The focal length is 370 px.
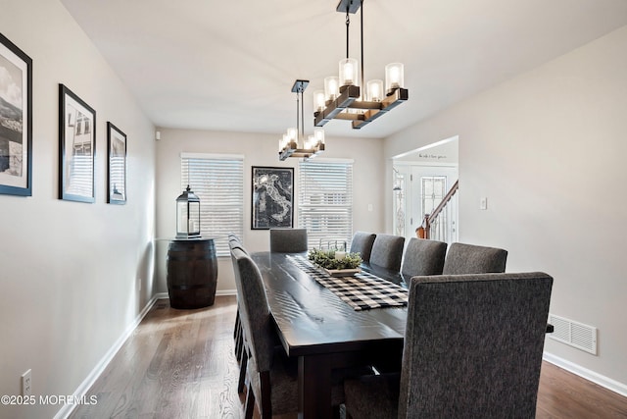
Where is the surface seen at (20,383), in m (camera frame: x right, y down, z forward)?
(-1.30, 0.77, 1.63)

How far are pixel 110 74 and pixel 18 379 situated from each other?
228cm

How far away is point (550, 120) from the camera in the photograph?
291 cm

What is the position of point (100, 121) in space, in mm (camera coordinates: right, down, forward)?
(-1581, -654, 2730)

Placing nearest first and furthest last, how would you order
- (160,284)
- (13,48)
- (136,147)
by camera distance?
(13,48)
(136,147)
(160,284)

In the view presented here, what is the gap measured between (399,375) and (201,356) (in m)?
1.98

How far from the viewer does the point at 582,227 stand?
2654 millimetres

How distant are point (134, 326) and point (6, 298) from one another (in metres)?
2.35

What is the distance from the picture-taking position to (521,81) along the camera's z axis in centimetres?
315

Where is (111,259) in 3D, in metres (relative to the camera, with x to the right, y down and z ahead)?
(-1.63, 0.40, 2.97)

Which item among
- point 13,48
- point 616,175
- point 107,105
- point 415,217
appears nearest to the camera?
point 13,48

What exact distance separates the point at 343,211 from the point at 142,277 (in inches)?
115

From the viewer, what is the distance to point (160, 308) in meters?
4.46

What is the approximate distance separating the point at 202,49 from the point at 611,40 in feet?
9.15

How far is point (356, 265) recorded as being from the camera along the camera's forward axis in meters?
2.47

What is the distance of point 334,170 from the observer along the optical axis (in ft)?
18.5

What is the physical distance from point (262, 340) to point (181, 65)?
7.64 ft

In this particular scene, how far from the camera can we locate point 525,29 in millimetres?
2369

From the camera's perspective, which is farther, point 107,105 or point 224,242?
point 224,242

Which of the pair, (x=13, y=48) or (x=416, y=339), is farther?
(x=13, y=48)

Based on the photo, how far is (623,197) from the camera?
2.40 metres

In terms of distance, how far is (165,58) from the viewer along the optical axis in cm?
279

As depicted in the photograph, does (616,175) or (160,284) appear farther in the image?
(160,284)
